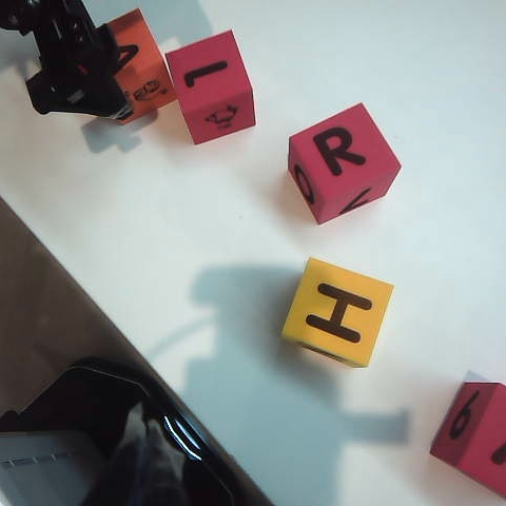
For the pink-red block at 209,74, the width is 4.8 centimeters.
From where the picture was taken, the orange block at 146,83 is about 35.3 centimeters away.
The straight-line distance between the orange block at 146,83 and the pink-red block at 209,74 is 5.1 centimeters.
